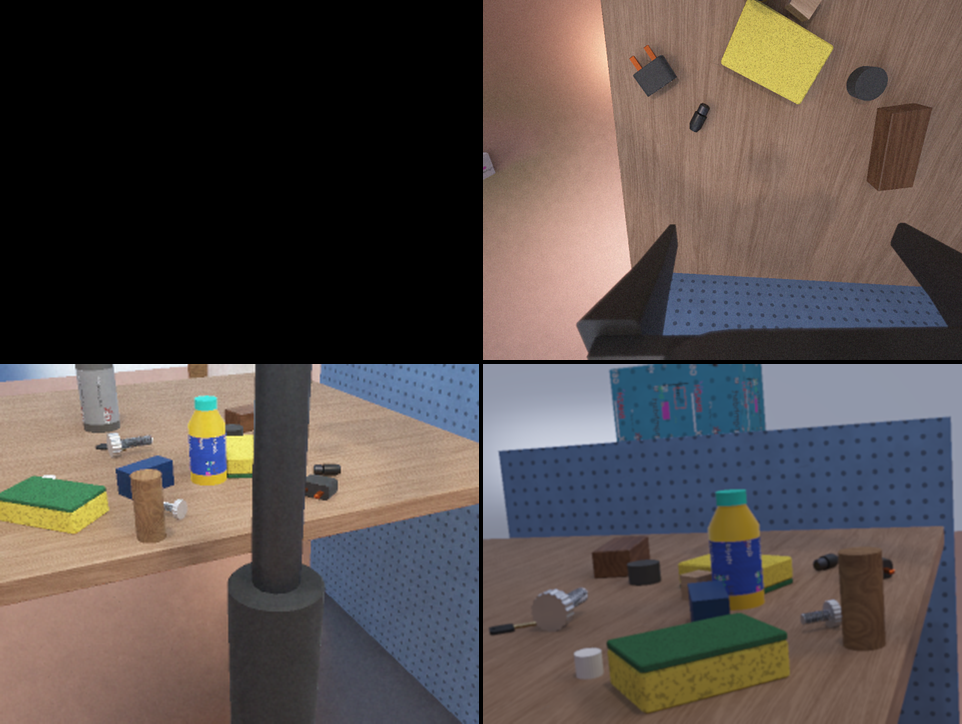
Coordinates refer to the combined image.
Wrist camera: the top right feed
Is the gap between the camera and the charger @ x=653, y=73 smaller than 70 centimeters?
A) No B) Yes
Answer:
B
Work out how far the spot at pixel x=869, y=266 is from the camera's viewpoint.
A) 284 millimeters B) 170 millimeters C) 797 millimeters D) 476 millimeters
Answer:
D
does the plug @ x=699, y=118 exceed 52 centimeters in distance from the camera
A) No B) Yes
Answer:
A
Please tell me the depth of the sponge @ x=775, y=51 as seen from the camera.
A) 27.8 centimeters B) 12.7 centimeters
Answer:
A
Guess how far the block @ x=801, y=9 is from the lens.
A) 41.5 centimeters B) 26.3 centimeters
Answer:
B
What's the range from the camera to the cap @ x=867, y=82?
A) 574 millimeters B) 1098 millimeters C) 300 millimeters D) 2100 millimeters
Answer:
C
